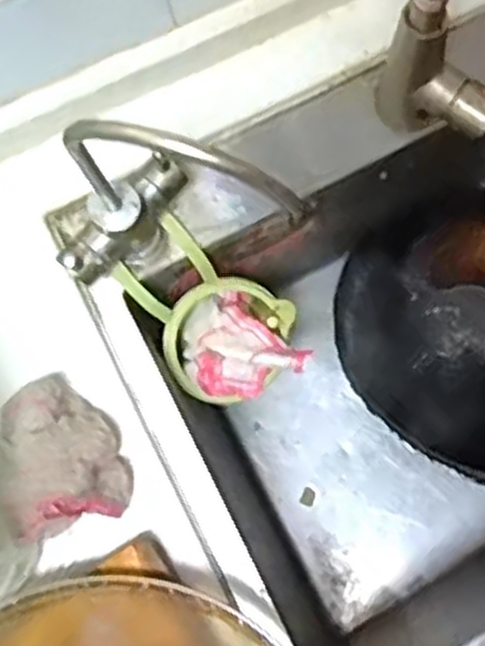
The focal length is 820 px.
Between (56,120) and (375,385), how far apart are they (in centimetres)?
34.3

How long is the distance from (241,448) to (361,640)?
20.9cm

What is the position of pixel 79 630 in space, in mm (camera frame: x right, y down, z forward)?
(-102, 199, 582)

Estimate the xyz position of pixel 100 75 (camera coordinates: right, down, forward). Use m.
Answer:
(-0.105, -0.190, 0.630)

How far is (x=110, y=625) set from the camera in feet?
1.892

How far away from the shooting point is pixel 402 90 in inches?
24.12

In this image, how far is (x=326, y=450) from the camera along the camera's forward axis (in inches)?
32.48

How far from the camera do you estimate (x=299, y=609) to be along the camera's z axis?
77.3 cm

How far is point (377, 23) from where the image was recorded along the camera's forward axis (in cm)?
67.1

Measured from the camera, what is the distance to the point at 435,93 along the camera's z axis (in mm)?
587

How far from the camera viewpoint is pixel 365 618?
0.792 meters

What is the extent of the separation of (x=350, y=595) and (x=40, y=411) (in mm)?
375

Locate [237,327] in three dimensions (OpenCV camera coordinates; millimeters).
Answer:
(-1, 2, 688)

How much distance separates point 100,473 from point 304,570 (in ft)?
0.970

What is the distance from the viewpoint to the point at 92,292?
25.69 inches

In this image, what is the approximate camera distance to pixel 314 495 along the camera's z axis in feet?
2.691
